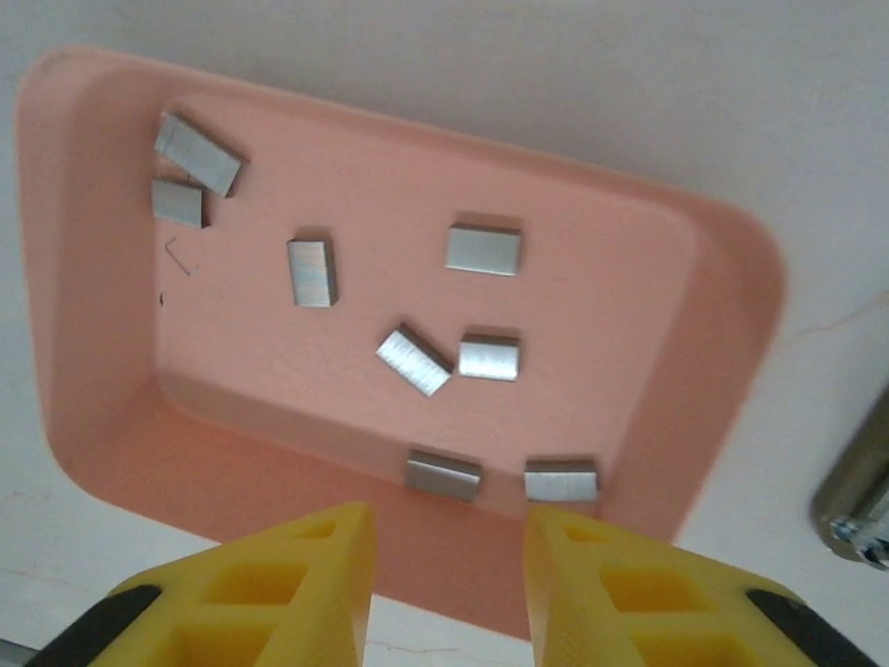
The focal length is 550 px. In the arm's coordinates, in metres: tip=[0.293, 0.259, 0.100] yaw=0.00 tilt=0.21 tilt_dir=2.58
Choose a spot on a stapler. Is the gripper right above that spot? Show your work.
Stapler: at (859, 489)
Spot straight below the gripper: (493, 356)
Error right in the picture ≈ 0.109 m
Error up in the picture ≈ -0.034 m
Picture right, in the arm's axes = (cos(yaw), sin(yaw)) = (cos(0.00), sin(0.00)) = (1.000, 0.000)
Picture up, in the arm's axes = (-sin(yaw), cos(yaw)) = (0.000, 1.000)
Move = error right * picture right + error up * picture up = 0.109 * (1.000, 0.000) + (-0.034) * (0.000, 1.000) = (0.109, -0.034) m
Target = tip + move = (0.293, 0.259) + (0.109, -0.034) = (0.402, 0.225) m
Length of the move = sqrt(0.109^2 + (-0.034)^2) = 0.114 m
Lined up (within 0.02 m)? 0.114 >= 0.02, so no
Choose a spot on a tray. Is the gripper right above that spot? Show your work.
Tray: at (757, 292)
Spot straight below the gripper: (493, 356)
Error right in the picture ≈ 0.059 m
Error up in the picture ≈ 0.031 m
Picture right, in the arm's axes = (cos(yaw), sin(yaw)) = (cos(0.00), sin(0.00)) = (1.000, 0.000)
Picture up, in the arm's axes = (-sin(yaw), cos(yaw)) = (0.000, 1.000)
Move = error right * picture right + error up * picture up = 0.059 * (1.000, 0.000) + 0.031 * (0.000, 1.000) = (0.059, 0.031) m
Target = tip + move = (0.293, 0.259) + (0.059, 0.031) = (0.352, 0.290) m
Length of the move = sqrt(0.059^2 + 0.031^2) = 0.067 m
Lined up (within 0.02 m)? 0.067 >= 0.02, so no
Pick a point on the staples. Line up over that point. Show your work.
Staples: at (414, 361)
Spot straight below the gripper: (493, 356)
Error right in the picture ≈ -0.025 m
Error up in the picture ≈ -0.005 m
Picture right, in the arm's axes = (cos(yaw), sin(yaw)) = (cos(0.00), sin(0.00)) = (1.000, 0.000)
Picture up, in the arm's axes = (-sin(yaw), cos(yaw)) = (0.000, 1.000)
Move = error right * picture right + error up * picture up = -0.025 * (1.000, 0.000) + (-0.005) * (0.000, 1.000) = (-0.025, -0.005) m
Target = tip + move = (0.293, 0.259) + (-0.025, -0.005) = (0.268, 0.254) m
Length of the move = sqrt((-0.025)^2 + (-0.005)^2) = 0.025 m
Already lined up (within 0.02 m)? 0.025 >= 0.02, so no
